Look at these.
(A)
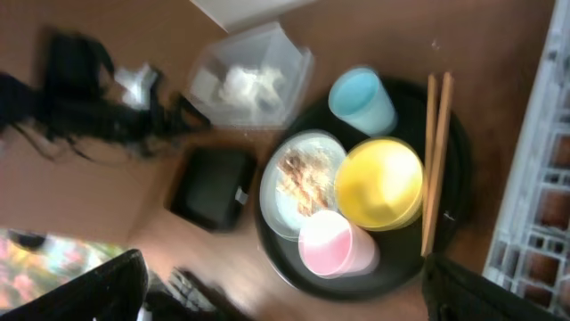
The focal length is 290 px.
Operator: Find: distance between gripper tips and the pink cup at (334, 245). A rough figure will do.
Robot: Approximately 0.27 metres.
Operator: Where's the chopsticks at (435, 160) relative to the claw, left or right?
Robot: Right, that's it.
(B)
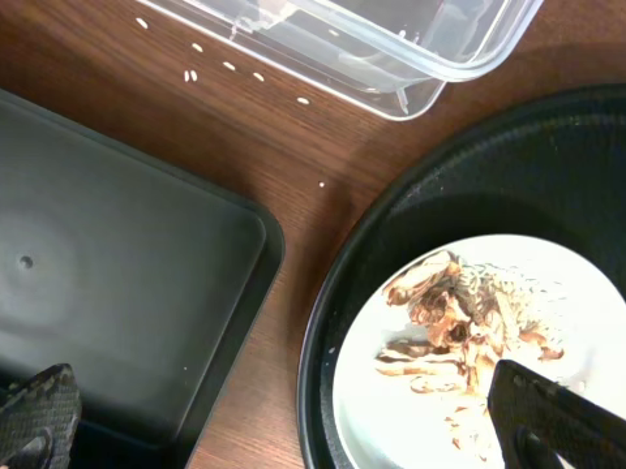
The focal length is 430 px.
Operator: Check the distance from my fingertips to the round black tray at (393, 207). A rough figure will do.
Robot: Close to 0.17 metres.
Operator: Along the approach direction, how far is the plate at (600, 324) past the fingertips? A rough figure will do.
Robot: Roughly 0.14 metres ahead of the tips.
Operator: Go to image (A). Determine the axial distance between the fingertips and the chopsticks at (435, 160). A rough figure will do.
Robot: About 0.26 metres, forward only.
